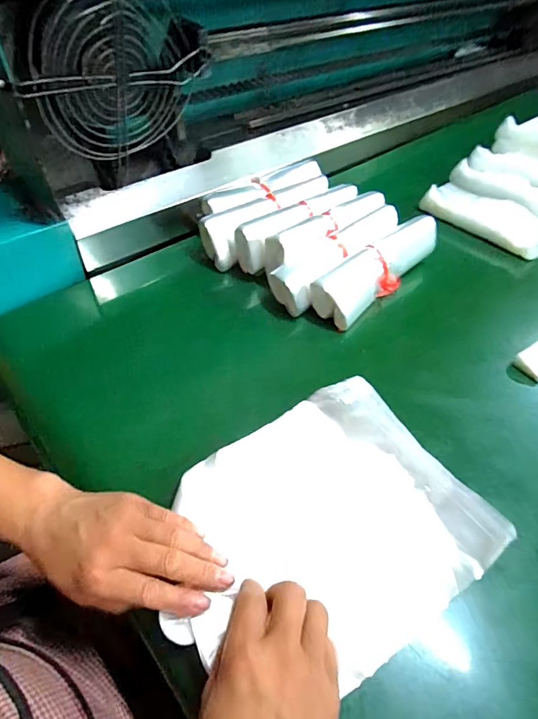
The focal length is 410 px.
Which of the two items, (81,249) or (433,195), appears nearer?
(81,249)

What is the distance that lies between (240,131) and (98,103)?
0.887 ft

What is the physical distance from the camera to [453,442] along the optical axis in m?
0.406

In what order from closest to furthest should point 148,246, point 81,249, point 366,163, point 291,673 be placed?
point 291,673, point 81,249, point 148,246, point 366,163

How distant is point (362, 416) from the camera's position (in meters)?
0.388

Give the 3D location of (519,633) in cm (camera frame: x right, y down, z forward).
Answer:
(18.6, 20.4, 30.2)

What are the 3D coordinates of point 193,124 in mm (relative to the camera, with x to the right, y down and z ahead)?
(-110, -341, 607)

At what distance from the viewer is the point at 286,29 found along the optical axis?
528mm

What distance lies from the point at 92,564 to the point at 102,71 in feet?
1.458

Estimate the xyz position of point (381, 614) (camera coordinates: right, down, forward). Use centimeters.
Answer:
(8.9, 20.2, 32.1)

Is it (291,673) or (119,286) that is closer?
(291,673)

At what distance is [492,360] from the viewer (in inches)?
18.38

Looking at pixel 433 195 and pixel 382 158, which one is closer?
pixel 433 195

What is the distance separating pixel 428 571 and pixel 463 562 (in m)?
0.028

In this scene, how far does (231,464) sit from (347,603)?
0.150 meters

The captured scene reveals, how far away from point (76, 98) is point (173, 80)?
0.111 metres

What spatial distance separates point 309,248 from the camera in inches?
20.53

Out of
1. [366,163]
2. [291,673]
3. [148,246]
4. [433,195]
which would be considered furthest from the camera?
[366,163]

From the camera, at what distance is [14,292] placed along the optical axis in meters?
0.494

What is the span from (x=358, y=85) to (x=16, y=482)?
2.722 feet

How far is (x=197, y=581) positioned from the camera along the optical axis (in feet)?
0.954

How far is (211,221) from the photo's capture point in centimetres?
54.1

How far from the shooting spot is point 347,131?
71.4cm
